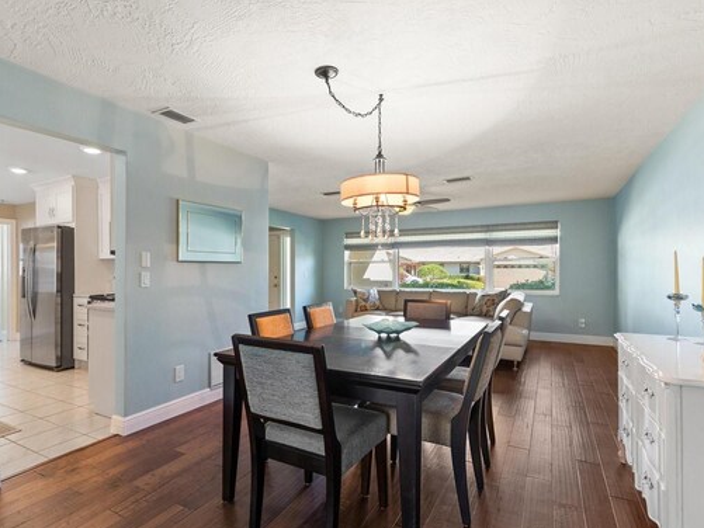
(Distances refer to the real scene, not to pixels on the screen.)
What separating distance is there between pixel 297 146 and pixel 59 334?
347 cm

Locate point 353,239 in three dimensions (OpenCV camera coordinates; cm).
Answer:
(-1, -51, 849)

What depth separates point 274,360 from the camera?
153cm

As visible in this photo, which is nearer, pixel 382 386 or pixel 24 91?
pixel 382 386

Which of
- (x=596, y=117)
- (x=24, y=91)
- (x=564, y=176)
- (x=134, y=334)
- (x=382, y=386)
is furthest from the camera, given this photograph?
(x=564, y=176)

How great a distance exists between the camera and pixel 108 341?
2.97m

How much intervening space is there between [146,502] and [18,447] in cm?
123

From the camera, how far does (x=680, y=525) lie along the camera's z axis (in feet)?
5.12

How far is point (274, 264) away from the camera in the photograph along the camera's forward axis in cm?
819

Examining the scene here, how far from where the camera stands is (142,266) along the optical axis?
9.21ft

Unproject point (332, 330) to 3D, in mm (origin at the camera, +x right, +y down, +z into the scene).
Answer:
(-150, 472, 2800)

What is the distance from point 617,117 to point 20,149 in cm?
502

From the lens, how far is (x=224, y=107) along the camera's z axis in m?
2.75

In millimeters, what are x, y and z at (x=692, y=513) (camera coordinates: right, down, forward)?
(1218, 905, 1551)

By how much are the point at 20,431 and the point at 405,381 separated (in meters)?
2.86

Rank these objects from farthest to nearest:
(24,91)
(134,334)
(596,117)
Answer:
1. (596,117)
2. (134,334)
3. (24,91)

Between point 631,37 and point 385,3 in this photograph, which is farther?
point 631,37

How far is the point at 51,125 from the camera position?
7.35ft

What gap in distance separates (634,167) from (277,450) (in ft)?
16.4

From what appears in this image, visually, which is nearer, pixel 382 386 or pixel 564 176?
pixel 382 386

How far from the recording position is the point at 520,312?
5079 mm

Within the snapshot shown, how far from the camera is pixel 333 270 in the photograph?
8.72m

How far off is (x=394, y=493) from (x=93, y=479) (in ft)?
5.43
